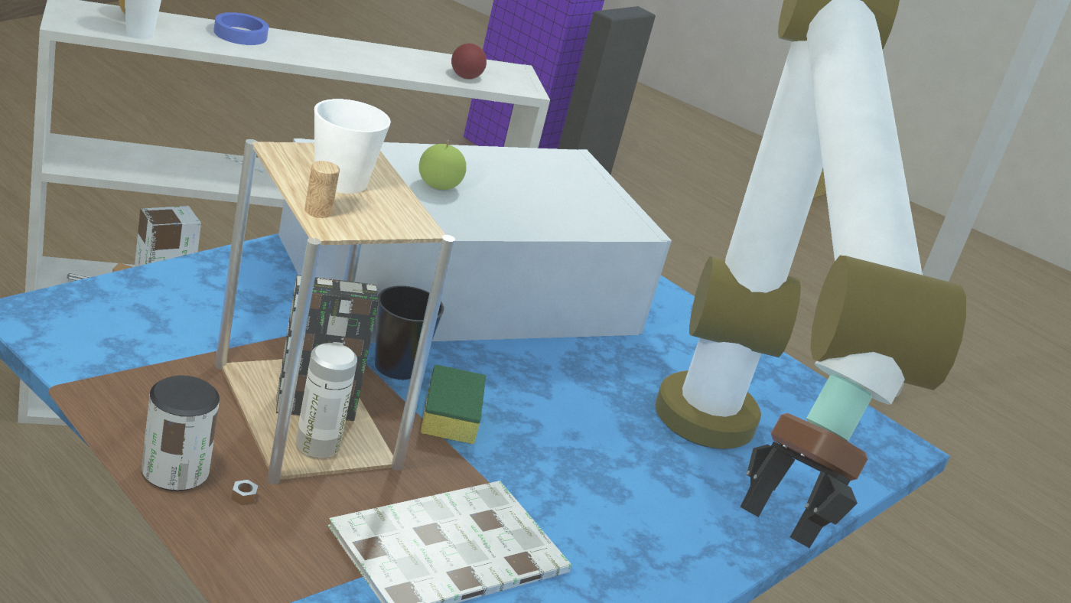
[INFO] larger camera distance pixel (717, 363) or the can seen at (180, 432): Pixel (717, 363)
[INFO] d(the cup seen at (399, 330), the nut seen at (244, 492)): 33 centimetres
[INFO] camera range to the nut seen at (244, 492): 152 centimetres
[INFO] dist pixel (489, 275) to the can seen at (180, 432): 55 centimetres
[INFO] pixel (579, 74) distance to camera: 405 centimetres
